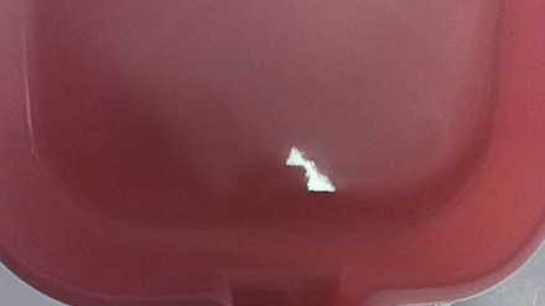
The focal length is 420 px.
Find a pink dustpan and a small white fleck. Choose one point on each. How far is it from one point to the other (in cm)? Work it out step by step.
Pink dustpan: at (273, 77), depth ~ 9.0 cm
Small white fleck: at (309, 170), depth ~ 9.4 cm
Offset in the image plane ~ 2.2 cm
Depth offset = 9.4 - 9.0 = 0.4 cm
Distance = sqrt(offset in the image plane**2 + depth offset**2) = sqrt(2.2**2 + 0.4**2) = 2.2 cm
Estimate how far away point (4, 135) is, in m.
0.078
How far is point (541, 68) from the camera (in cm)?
8.2
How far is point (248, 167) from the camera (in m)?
0.094
